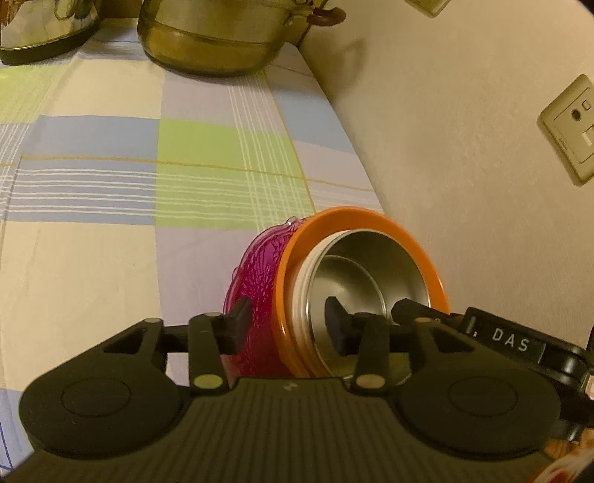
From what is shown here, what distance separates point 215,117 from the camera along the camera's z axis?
1.084 feet

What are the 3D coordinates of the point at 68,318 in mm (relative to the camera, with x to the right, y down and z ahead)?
(-170, 65, 156)

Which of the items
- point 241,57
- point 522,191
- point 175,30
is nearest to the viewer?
point 522,191

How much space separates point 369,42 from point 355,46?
0.119 ft

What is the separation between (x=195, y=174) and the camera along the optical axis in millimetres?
275

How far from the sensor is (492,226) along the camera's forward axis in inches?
9.74

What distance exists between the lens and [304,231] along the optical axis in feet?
0.553

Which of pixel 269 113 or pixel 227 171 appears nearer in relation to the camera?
pixel 227 171

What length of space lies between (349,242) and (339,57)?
45.1cm

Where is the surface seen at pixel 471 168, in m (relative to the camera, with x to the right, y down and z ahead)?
(0.214, -0.077, 0.269)

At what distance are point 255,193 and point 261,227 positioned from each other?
0.042 meters

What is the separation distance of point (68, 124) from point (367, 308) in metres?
0.375

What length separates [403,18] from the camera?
321 millimetres

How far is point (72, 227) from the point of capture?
189 millimetres

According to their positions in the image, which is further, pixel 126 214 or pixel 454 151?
pixel 454 151

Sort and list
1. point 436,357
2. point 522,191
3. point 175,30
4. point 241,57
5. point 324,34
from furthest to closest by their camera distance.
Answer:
point 324,34
point 241,57
point 175,30
point 522,191
point 436,357

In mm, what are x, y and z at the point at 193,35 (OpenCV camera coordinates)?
(-132, -272, 291)

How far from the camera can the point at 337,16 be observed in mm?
316

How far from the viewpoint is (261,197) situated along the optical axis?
29.9cm

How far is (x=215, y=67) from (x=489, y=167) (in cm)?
39.0

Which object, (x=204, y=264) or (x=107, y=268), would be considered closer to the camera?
(x=107, y=268)

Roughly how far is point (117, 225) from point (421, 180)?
13.99 inches

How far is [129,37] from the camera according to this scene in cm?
34.6
